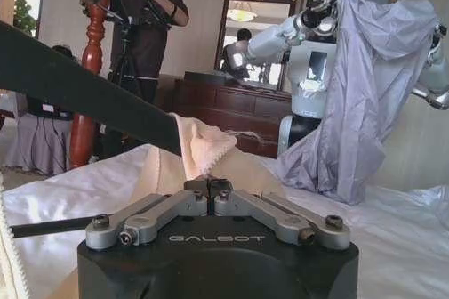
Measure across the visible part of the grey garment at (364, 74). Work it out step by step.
Real size ≈ 60.4 cm
Opposite edges: (319, 192), (392, 3)
Size in pixels = √((392 − 319)² + (192 − 3)²) = 203 px
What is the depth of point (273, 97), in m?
3.012
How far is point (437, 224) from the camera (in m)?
1.042
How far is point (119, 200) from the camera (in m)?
0.825
